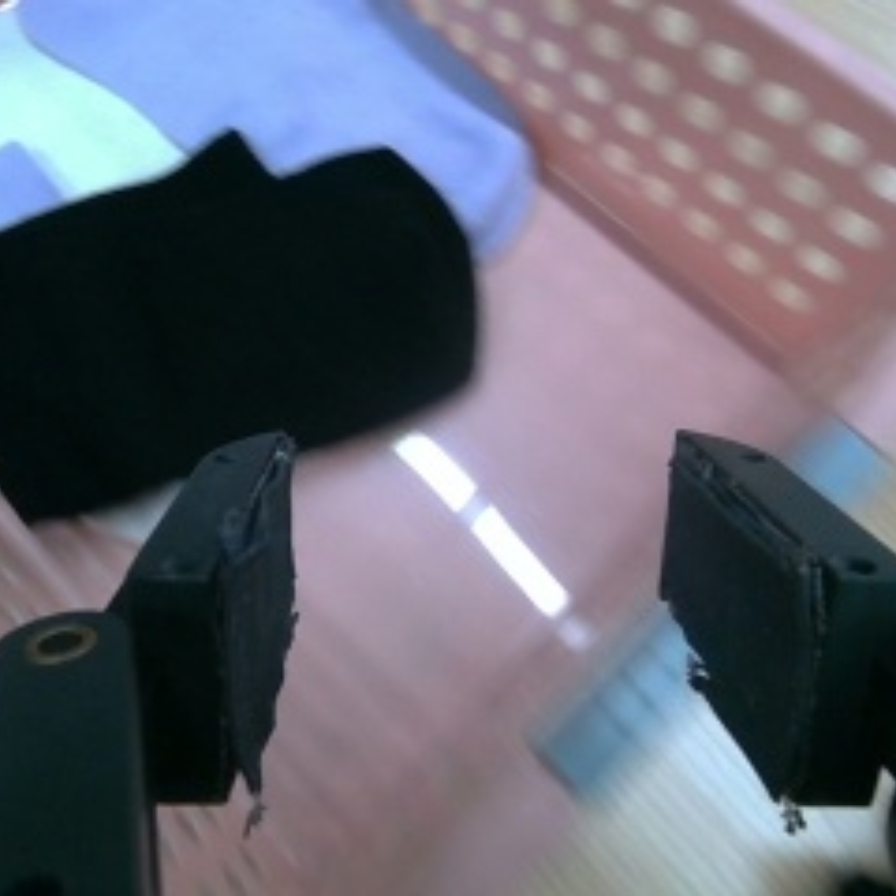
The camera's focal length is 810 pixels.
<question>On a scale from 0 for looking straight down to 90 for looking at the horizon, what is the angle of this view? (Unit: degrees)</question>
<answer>Approx. 17°.</answer>
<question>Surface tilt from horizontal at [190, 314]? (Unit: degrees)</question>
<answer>Approx. 10°.</answer>
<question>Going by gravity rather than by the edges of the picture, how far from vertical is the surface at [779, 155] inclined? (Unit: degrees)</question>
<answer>Approx. 5°.</answer>
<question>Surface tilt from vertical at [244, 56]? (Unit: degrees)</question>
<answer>Approx. 84°.</answer>
